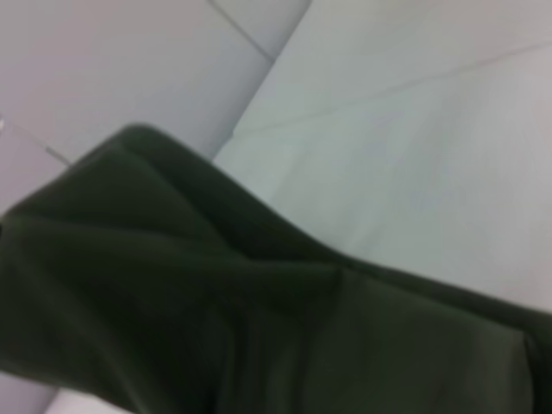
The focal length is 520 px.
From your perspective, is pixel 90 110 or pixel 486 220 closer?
pixel 486 220

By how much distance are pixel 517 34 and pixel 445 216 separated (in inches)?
8.31

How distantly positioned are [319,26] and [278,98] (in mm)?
181

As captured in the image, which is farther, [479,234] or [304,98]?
[304,98]

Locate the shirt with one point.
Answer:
(216,320)

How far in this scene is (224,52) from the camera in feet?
3.40

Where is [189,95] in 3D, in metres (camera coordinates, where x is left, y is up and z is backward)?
(0.176, 0.219, -1.004)

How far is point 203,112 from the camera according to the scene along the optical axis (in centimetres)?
102.0

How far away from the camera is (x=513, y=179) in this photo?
0.39m

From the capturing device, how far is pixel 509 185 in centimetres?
38.9

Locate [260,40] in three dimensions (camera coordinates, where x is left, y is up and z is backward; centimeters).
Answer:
(4.2, 34.7, -107.7)

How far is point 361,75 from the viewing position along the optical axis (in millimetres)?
710

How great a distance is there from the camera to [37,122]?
872 mm

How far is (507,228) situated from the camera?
14.41 inches

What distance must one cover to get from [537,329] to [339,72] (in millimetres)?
551

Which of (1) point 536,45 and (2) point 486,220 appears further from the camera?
(1) point 536,45

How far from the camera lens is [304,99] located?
2.672 ft

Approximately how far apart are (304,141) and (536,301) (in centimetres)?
44.4
